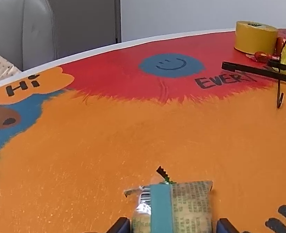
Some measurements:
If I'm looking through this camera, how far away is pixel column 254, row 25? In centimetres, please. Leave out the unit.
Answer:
43.7
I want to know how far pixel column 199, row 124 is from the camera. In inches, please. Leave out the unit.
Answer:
10.1
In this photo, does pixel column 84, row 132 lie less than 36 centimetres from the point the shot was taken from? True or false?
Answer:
True.
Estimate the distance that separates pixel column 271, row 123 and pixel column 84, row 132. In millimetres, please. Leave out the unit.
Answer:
197
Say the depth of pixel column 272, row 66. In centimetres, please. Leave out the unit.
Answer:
37.3
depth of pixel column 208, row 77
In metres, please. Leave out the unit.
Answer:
0.347
